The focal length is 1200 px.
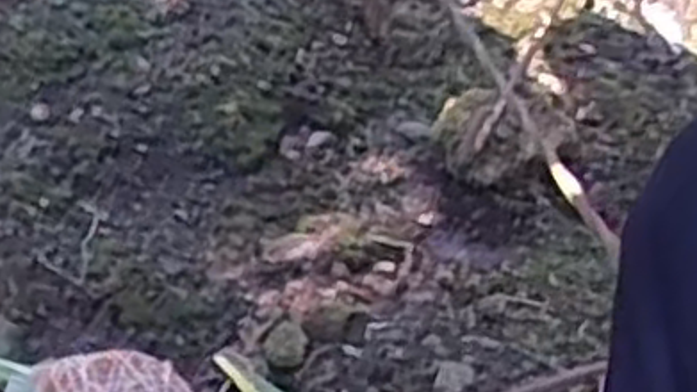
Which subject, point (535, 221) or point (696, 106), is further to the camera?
point (696, 106)

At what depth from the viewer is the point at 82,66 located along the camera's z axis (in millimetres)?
1087

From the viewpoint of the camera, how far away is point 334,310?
2.871ft

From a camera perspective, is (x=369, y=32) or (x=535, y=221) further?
(x=369, y=32)

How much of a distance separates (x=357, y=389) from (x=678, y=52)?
48.5 centimetres

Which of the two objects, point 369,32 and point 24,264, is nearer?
point 24,264

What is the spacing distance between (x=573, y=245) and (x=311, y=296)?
209 mm

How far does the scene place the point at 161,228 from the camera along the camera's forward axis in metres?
0.944

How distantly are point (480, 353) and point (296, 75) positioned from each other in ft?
1.084

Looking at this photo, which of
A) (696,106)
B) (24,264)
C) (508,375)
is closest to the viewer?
(508,375)

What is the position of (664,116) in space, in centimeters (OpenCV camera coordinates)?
(27.1, -6.8, 102.6)

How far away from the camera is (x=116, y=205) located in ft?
3.154

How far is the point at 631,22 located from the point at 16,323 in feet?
2.048

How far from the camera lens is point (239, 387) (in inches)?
31.83

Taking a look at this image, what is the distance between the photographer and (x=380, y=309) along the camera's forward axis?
883mm

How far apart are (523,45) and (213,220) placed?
0.342 metres

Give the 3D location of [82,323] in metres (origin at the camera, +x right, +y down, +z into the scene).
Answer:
(-0.194, 0.093, 0.876)

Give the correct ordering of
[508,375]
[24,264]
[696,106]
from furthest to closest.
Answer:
[696,106]
[24,264]
[508,375]

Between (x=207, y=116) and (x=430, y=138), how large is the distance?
0.626 feet

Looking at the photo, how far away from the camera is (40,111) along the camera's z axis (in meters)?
1.042

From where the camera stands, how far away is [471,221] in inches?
37.28

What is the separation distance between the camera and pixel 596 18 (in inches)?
44.40

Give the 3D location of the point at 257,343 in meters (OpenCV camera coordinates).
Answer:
(-0.065, 0.106, 0.860)
